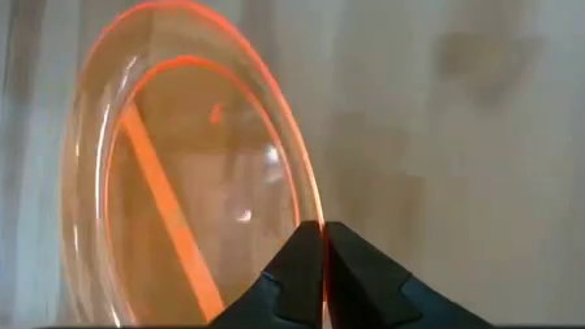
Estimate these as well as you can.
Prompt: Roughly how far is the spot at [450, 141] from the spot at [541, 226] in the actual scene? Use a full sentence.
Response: The vector from the spot at [450, 141] to the spot at [541, 226] has a length of 5.1 centimeters.

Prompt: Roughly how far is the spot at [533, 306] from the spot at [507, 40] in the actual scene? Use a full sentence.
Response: The vector from the spot at [533, 306] to the spot at [507, 40] has a length of 11.2 centimeters.

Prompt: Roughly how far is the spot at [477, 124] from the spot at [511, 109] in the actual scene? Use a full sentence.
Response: The vector from the spot at [477, 124] to the spot at [511, 109] has a length of 1.4 centimeters.

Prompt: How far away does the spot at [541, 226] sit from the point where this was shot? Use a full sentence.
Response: The spot at [541, 226] has a depth from the camera of 17.6 centimeters.

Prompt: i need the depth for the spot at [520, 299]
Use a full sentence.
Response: The camera sees the spot at [520, 299] at a depth of 17.8 centimeters.

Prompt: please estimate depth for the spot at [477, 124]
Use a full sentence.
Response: The depth of the spot at [477, 124] is 17.9 centimeters.

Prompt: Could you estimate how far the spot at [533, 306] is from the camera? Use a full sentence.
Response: From the lens, the spot at [533, 306] is about 17.7 centimeters away.

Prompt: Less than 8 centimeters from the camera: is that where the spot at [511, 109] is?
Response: nope

